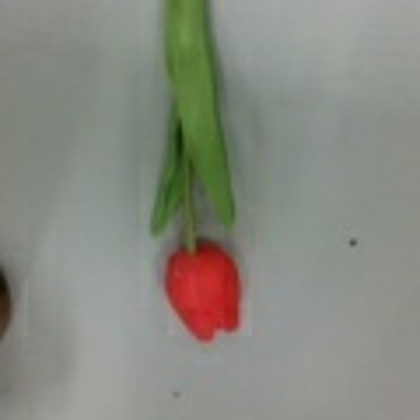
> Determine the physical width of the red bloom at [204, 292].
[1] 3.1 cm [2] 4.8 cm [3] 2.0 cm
1
